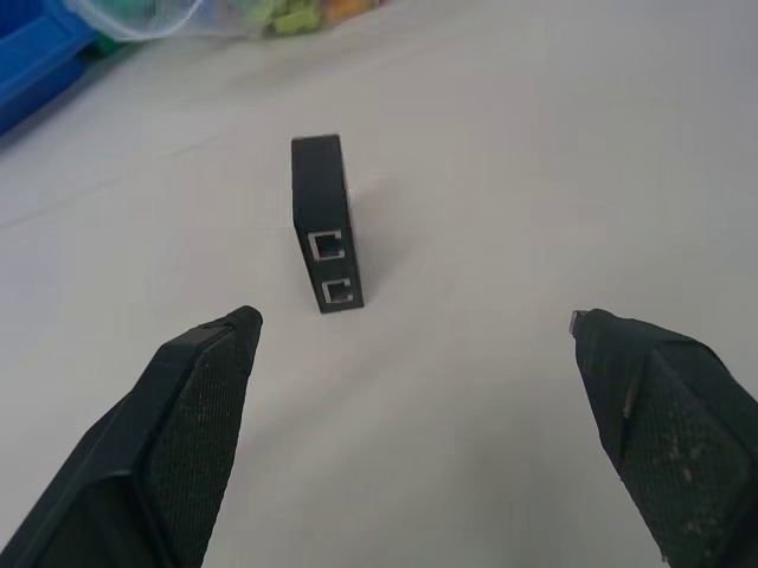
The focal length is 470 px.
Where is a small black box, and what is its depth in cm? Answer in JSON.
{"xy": [320, 189], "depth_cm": 16.8}
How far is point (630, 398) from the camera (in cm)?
7.8
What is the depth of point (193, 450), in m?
0.068
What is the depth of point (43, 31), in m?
0.308
